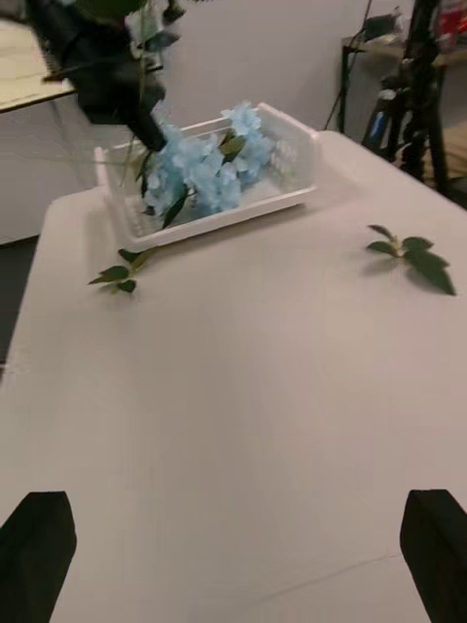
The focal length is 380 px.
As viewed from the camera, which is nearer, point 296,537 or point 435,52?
point 296,537

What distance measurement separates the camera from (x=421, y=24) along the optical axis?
812mm

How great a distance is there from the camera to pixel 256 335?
475 mm

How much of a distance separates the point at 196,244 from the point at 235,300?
171 mm

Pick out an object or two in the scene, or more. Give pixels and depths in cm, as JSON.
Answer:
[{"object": "blue flowers", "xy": [208, 169], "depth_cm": 61.9}, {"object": "box", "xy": [292, 162], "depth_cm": 72.1}]

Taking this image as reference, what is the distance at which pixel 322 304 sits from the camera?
49.6 cm

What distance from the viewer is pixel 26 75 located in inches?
60.53

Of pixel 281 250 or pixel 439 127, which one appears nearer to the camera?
pixel 281 250

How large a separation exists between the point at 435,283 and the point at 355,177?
1.130 feet

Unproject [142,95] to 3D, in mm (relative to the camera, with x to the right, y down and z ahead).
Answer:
(-101, -254, 445)

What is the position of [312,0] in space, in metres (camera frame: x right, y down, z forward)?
(0.417, -1.548, 1.873)

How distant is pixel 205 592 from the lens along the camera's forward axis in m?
0.287

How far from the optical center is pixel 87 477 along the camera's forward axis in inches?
14.65

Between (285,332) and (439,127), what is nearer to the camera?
(285,332)

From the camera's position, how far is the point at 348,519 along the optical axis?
307 millimetres

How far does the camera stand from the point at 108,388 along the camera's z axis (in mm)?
450

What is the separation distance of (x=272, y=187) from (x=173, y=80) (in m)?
1.644

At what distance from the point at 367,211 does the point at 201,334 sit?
367 mm
